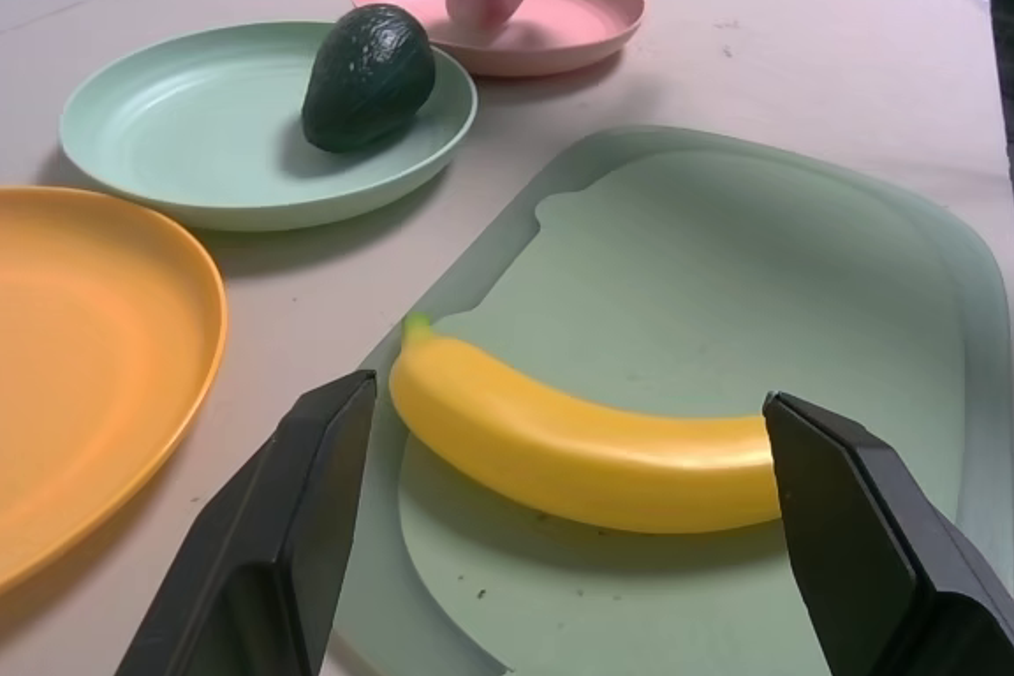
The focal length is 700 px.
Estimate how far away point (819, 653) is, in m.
0.174
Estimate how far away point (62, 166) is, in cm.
32.4
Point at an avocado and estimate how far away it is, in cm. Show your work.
Location: (375, 64)
Endpoints: (354, 148), (391, 5)
Size in pixels = √((391 − 354)² + (148 − 5)²) = 148 px
Actual size ≈ 7.4 cm
Depth = focal length × actual size / size in pixels = 700 × 7.4 / 148 = 35.0 cm
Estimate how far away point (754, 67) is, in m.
0.453
